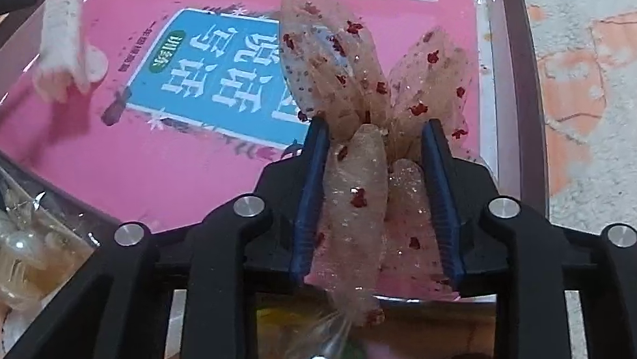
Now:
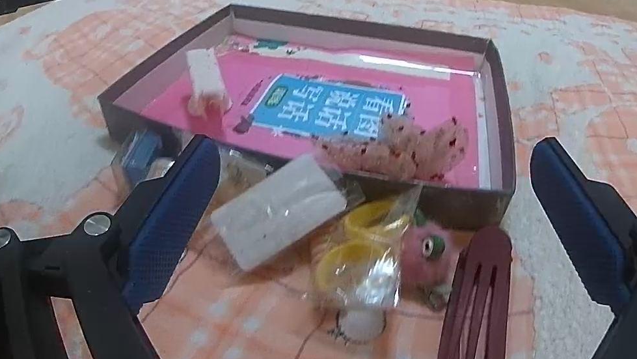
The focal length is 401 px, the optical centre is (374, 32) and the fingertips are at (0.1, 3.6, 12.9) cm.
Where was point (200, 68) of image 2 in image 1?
[53, 29]
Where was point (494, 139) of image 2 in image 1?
[507, 116]
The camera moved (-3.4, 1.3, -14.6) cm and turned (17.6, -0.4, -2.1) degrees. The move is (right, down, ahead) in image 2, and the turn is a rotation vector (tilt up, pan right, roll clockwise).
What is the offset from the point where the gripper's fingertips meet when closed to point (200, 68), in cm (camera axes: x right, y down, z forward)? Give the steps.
Same point in image 1: (53, 29)
Lens distortion: too large to triangulate
Estimated depth ≈ 31.2 cm
Right of the camera ≈ -14.6 cm
Down from the camera ≈ 3.0 cm
From the fingertips = (right, down, depth) - fingertips = (-14.6, 3.0, 31.2) - (0.1, 3.6, 12.9) = (-14.7, -0.6, 18.3) cm
Would the fingertips close on that exact spot? no
